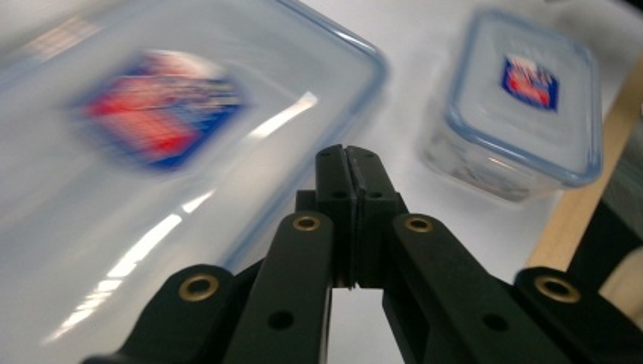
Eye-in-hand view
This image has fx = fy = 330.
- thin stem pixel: Thin stem not visible.
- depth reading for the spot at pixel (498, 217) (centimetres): 21.7
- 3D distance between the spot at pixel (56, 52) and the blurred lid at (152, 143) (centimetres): 9.9
